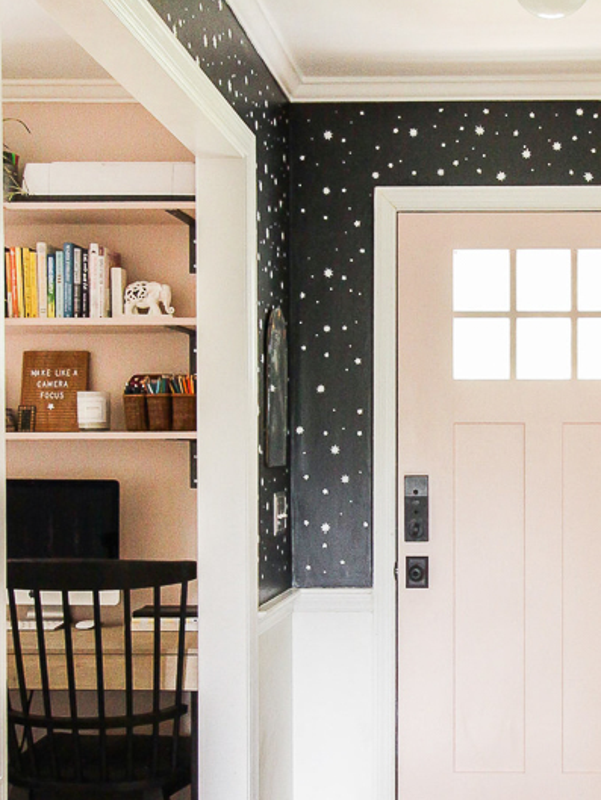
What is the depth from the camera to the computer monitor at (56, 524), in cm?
366.2
